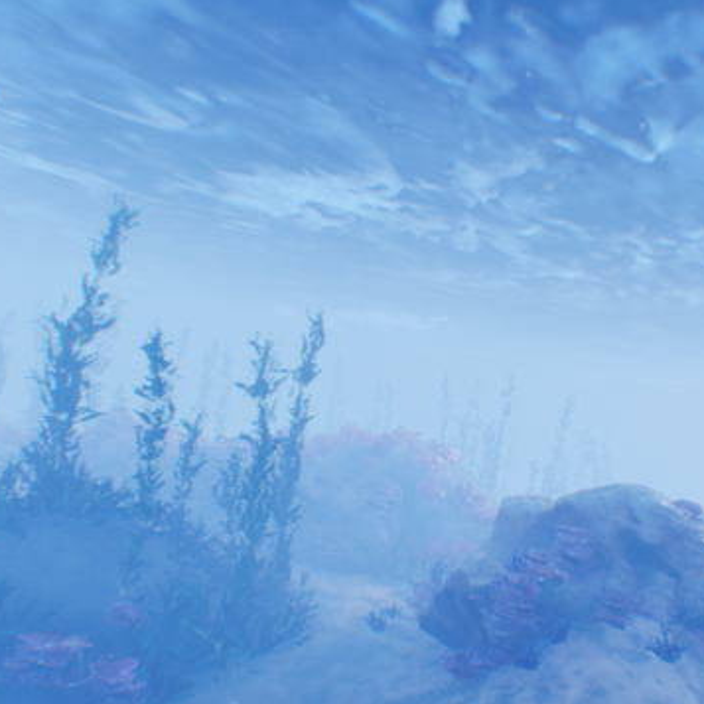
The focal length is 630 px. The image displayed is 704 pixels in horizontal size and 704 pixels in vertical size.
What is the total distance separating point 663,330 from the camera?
118 feet

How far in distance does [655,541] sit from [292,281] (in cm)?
3570

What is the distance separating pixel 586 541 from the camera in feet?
37.6

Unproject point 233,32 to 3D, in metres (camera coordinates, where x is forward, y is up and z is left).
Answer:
(14.57, 6.52, 2.28)

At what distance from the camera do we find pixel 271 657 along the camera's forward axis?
12793 millimetres

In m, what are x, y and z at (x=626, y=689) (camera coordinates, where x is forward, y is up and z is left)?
(8.60, -5.15, -4.18)

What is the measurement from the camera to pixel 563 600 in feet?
35.2

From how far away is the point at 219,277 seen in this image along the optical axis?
49.1m

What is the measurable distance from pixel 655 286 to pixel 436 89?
17.0 metres

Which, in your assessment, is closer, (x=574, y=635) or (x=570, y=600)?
(x=574, y=635)

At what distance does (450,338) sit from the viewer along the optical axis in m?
59.5

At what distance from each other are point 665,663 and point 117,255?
13.6 metres

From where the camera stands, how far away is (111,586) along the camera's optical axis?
1318 cm

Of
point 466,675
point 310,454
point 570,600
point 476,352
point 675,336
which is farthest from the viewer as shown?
point 476,352

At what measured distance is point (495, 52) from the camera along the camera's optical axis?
1278cm

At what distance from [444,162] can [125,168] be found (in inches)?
531

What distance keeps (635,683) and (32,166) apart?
95.7 ft

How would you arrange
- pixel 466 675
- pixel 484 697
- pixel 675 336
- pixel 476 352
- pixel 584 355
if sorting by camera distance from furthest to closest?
pixel 476 352 → pixel 584 355 → pixel 675 336 → pixel 466 675 → pixel 484 697

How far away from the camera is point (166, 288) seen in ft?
206

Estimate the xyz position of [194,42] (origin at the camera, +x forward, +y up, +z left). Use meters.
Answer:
(15.41, 6.62, 3.25)

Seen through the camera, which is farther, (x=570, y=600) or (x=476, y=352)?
(x=476, y=352)

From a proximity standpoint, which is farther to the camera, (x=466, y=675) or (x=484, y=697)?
(x=466, y=675)

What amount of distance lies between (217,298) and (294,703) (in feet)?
178
